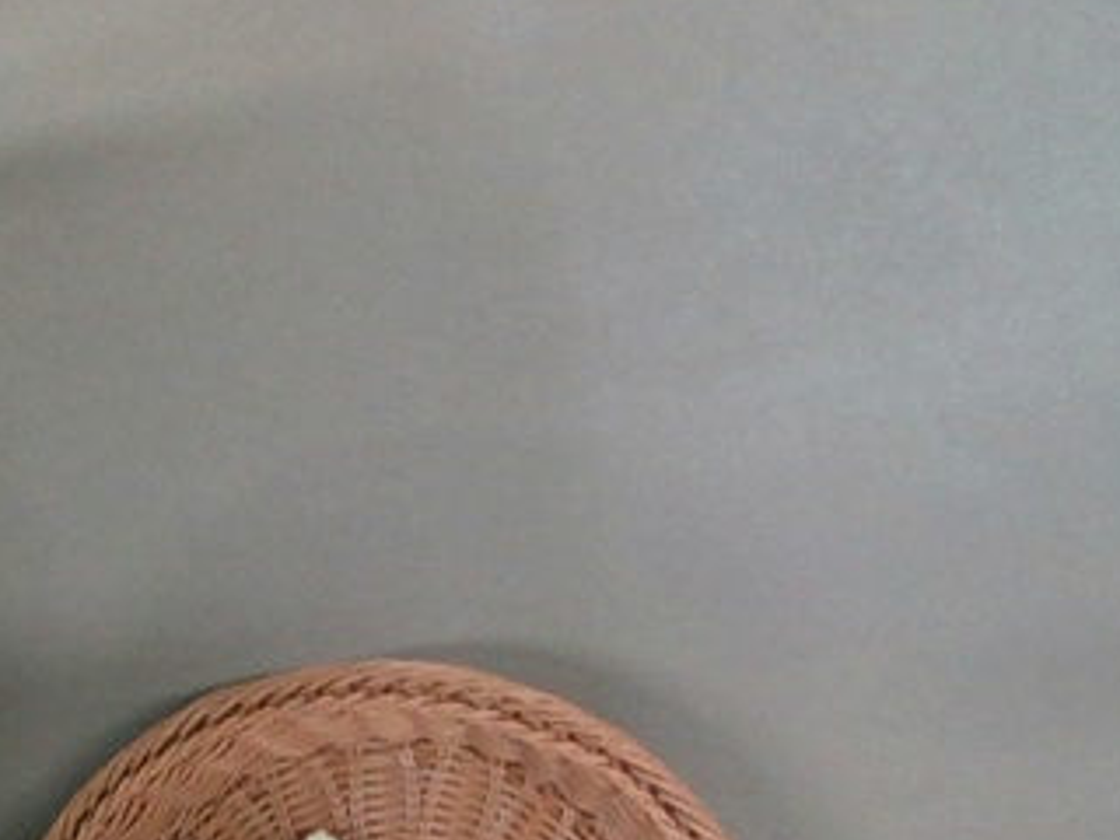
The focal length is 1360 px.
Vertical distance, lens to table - 0.517 m
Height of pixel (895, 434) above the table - 0.000 m
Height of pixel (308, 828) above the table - 0.017 m
